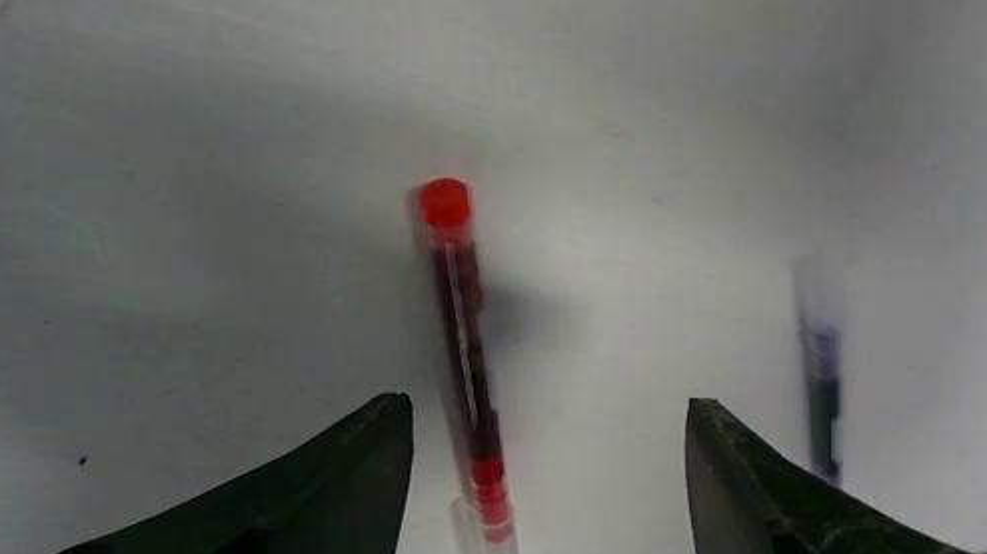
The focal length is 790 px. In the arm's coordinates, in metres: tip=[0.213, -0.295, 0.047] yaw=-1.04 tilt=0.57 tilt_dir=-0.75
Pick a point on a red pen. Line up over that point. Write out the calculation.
Red pen: at (482, 517)
Where the gripper would land: (477, 327)
Error right in the picture ≈ -0.004 m
Error up in the picture ≈ -0.070 m
Picture right, in the arm's axes = (cos(yaw), sin(yaw)) = (cos(-1.04), sin(-1.04)) = (0.506, -0.862)
Picture up, in the arm's axes = (-sin(yaw), cos(yaw)) = (0.862, 0.506)
Move = error right × picture right + error up × picture up = -0.004 × (0.506, -0.862) + (-0.070) × (0.862, 0.506) = (-0.062, -0.032) m
New position = tip + move = (0.213, -0.295) + (-0.062, -0.032) = (0.151, -0.327) m
Distance to move = √((-0.062)² + (-0.032)²) = 0.070 m
Lined up before the move (within 0.02 m)? 0.070 ≥ 0.02, so no
